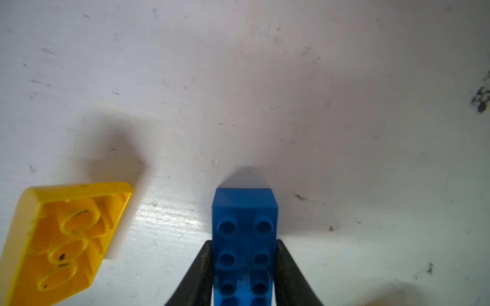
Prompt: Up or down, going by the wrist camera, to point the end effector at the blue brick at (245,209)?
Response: up

